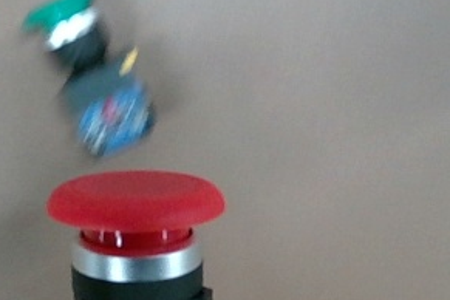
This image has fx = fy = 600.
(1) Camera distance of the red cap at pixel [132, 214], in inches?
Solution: 5.2
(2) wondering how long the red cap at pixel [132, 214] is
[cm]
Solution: 4.0
